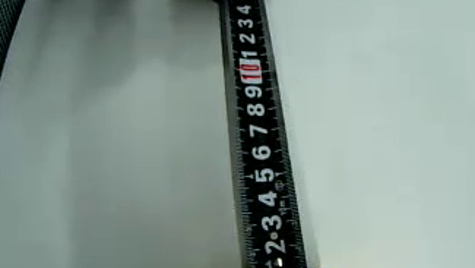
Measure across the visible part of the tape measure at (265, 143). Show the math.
Physical span ≈ 2.1 cm
Edges: (233, 149), (285, 141)
Apparent span = √((285 - 233)² + (149 - 141)²) = 53 px
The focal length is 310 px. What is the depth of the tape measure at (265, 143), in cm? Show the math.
Distance = focal length · physical span / apparent span = 310 · 2.1 / 53 = 12.3 cm
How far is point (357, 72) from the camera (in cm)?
15.8
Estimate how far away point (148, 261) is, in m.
0.127
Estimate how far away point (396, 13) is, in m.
0.170
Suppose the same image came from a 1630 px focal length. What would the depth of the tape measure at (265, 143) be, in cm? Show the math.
Distance = focal length · physical span / apparent span = 1630 · 2.1 / 53 = 64.6 cm
